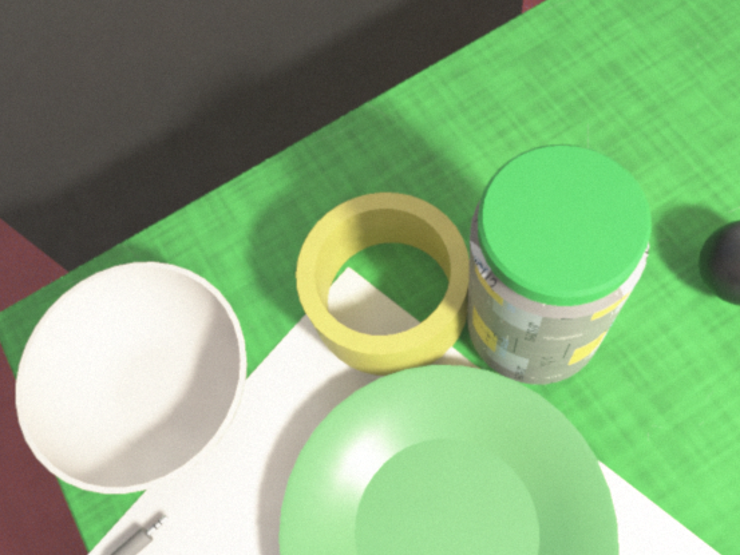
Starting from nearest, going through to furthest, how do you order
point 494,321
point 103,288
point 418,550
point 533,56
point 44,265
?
point 494,321 < point 418,550 < point 103,288 < point 533,56 < point 44,265

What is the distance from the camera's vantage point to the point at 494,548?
1.352ft

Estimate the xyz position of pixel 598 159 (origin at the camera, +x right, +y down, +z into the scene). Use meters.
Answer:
(0.098, -0.050, 0.332)

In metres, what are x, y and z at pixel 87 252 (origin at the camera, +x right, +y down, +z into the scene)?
(-0.288, -0.026, 0.792)

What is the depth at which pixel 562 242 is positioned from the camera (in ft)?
1.05

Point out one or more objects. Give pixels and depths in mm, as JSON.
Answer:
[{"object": "bowl", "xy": [131, 377], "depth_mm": 469}, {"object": "jar", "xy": [553, 260], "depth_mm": 318}]

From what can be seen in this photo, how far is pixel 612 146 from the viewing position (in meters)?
0.50

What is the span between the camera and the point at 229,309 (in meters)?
0.43

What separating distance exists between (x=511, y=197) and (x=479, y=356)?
0.490 ft

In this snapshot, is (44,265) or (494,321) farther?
(44,265)

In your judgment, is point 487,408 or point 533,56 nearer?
point 487,408

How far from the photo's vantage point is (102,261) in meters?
0.51

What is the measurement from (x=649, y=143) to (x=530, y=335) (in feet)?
0.67

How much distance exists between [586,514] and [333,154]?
0.27 m

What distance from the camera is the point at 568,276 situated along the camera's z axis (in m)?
0.31

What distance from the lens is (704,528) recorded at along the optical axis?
0.41m

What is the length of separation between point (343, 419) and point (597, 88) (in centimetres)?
27.5

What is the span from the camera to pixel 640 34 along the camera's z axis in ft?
1.72
